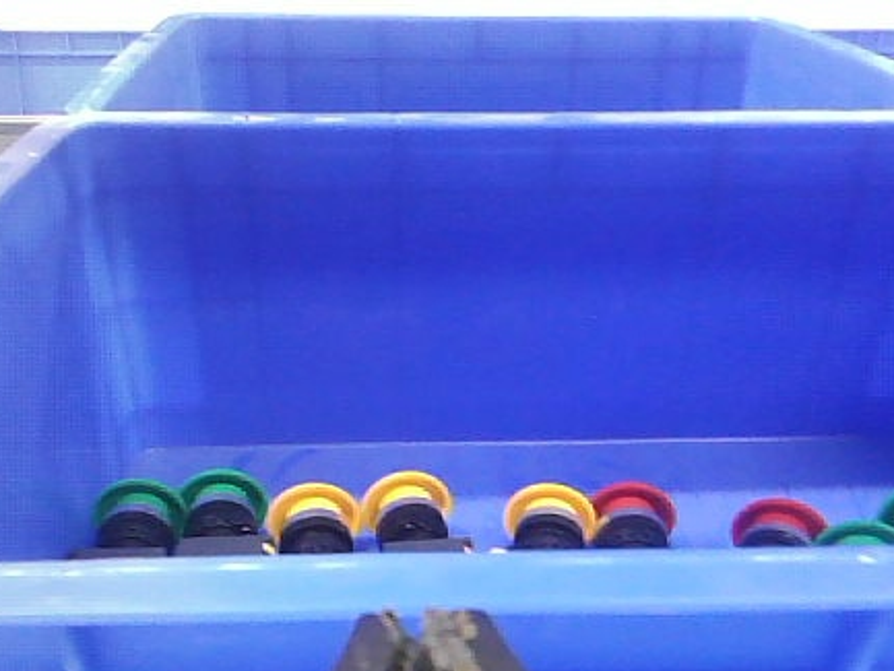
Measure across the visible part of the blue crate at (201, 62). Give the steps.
Real span ≈ 41.2 cm
Opposite edges: (114, 64), (886, 64)
Apparent span = 886 - 114 = 772 px
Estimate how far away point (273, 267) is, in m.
0.449
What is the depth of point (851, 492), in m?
0.476
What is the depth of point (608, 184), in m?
0.440
